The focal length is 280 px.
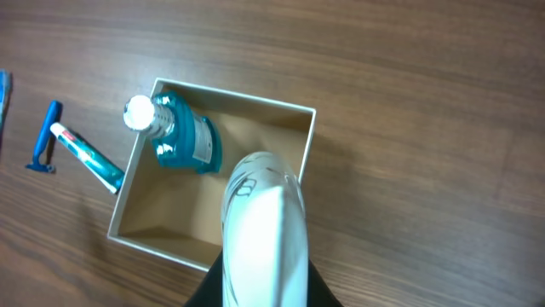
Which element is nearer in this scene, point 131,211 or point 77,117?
point 131,211

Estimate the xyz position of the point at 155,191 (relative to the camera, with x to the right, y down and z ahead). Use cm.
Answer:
(-15.1, 5.1, 36.4)

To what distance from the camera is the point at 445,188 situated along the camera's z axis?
1.155 feet

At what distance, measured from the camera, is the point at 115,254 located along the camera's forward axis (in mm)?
395

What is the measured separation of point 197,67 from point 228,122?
0.103 m

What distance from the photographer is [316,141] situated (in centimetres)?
38.3

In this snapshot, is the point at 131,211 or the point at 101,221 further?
the point at 101,221

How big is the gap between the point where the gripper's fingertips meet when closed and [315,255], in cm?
28.9

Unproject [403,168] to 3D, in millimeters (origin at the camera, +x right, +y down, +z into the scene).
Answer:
(176, 21, 363)

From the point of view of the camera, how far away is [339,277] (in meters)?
0.352

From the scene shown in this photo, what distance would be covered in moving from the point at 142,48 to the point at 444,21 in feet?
1.491

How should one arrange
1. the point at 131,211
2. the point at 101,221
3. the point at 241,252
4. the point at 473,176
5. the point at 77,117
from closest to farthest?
the point at 241,252
the point at 131,211
the point at 473,176
the point at 101,221
the point at 77,117

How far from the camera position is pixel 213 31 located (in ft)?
1.412

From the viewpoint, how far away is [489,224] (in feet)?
1.112

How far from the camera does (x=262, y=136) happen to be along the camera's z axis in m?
0.392

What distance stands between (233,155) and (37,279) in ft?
1.134

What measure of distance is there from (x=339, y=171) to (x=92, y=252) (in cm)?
37.4

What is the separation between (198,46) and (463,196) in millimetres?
428

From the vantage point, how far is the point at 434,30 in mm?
386

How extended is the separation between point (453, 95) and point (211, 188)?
354 mm

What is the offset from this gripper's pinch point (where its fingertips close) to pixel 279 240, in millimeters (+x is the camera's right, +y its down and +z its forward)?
(2, -15, -33)

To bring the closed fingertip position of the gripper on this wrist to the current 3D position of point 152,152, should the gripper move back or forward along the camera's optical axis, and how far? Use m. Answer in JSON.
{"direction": "forward", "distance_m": 0.234}

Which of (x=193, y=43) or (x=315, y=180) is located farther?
(x=193, y=43)

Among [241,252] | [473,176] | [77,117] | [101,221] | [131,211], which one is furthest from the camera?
[77,117]

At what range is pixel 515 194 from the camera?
0.340 m

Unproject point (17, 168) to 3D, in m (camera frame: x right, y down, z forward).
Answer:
(-0.404, 0.025, 0.438)

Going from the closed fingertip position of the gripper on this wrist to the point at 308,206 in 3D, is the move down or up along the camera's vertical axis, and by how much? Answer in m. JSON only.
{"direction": "down", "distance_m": 0.037}
